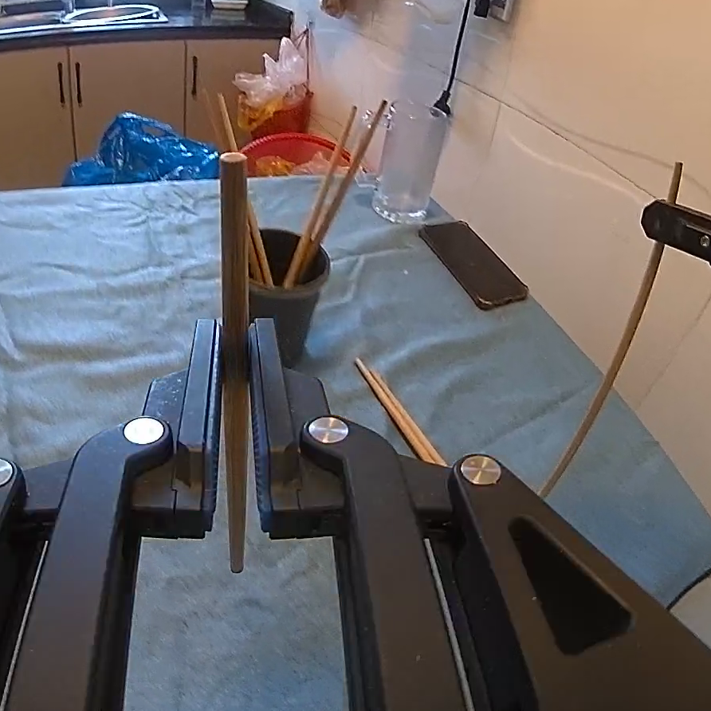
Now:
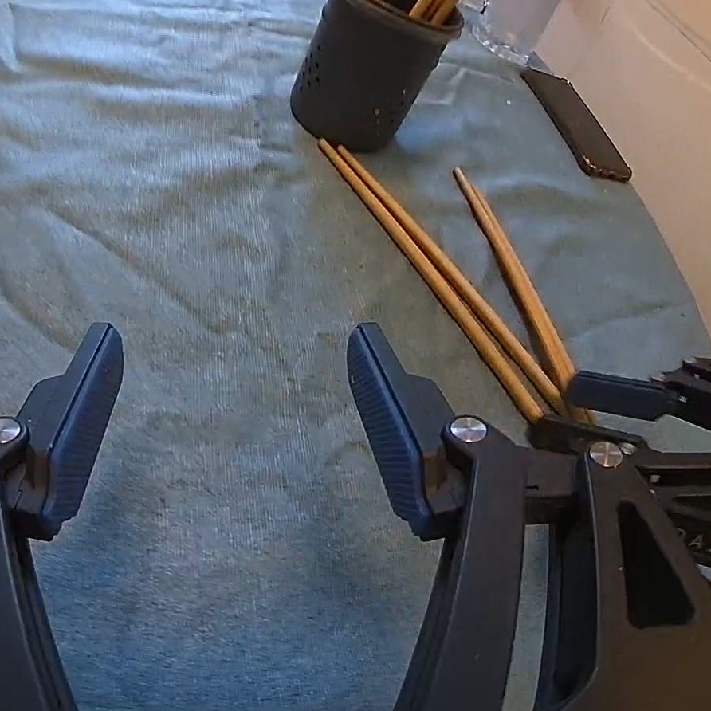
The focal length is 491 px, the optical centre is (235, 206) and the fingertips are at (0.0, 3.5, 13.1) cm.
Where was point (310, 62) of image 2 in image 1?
[224, 331]
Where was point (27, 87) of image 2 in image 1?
[30, 373]
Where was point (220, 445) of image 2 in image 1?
[212, 588]
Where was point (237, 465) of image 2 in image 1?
[225, 598]
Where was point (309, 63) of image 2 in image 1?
[224, 332]
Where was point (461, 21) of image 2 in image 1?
[326, 262]
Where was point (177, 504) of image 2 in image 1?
[194, 625]
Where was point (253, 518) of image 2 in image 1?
[241, 625]
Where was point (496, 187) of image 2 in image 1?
[393, 362]
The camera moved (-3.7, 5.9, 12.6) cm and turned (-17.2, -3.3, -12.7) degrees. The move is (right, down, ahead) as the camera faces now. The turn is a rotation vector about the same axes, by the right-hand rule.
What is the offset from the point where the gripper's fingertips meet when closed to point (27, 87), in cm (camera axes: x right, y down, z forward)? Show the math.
Same point in image 1: (30, 373)
Lens distortion: too large to triangulate
Depth by eye ~ 28.0 cm
Right of the camera ~ -13.0 cm
Down from the camera ~ -7.4 cm
From the fingertips = (right, down, depth) - fingertips = (-13.0, -7.4, 28.0) - (0.0, 3.5, 13.1) = (-13.0, -10.9, 14.9) cm
Between the fingers? no
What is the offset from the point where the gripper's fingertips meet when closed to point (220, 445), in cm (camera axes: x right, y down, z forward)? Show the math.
Same point in image 1: (212, 588)
Lens distortion: too large to triangulate
Depth by eye ~ 17.0 cm
Right of the camera ~ -0.6 cm
Down from the camera ~ 9.0 cm
From the fingertips = (right, down, depth) - fingertips = (-0.6, 9.0, 17.0) - (0.0, 3.5, 13.1) = (-0.6, 5.5, 3.9) cm
Between the fingers? no
